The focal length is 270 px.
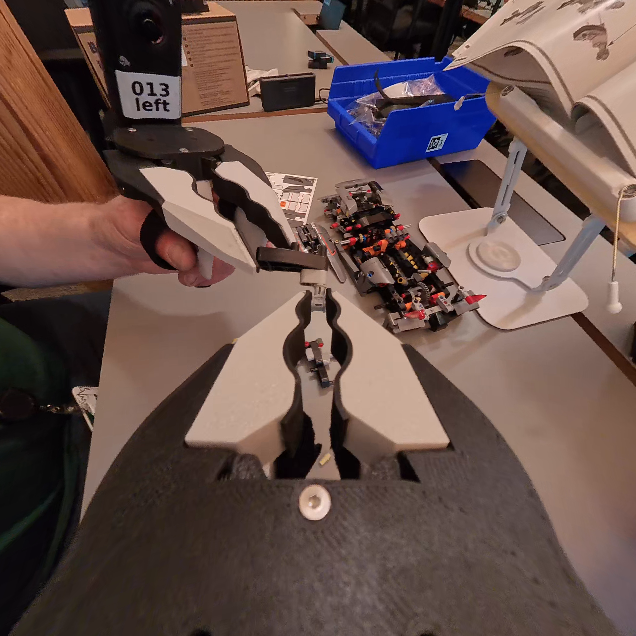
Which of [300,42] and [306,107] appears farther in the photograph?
[300,42]

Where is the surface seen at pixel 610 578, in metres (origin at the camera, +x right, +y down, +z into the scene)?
(0.239, 0.213, 0.218)

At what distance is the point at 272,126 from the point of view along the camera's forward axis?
604 millimetres

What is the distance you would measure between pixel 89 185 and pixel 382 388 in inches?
31.63

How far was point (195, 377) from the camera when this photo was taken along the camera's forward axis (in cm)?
8.0

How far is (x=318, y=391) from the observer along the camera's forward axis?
0.957 ft

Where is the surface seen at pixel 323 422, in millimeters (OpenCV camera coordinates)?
(6, 107, 274)

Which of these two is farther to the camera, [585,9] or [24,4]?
[24,4]

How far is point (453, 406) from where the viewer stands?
72 millimetres

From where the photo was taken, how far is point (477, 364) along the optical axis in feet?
1.039

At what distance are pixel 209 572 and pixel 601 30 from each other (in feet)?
1.391

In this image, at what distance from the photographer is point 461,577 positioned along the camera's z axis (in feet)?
0.135

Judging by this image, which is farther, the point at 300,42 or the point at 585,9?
the point at 300,42

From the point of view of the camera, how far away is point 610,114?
8.28 inches

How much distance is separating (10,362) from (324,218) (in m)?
0.414

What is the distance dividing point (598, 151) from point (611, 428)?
275 mm

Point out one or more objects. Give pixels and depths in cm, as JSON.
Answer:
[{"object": "blue bin", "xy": [409, 113], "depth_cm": 45.1}, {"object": "grey table", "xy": [516, 396], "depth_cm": 29.8}]

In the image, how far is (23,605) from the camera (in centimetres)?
24.7
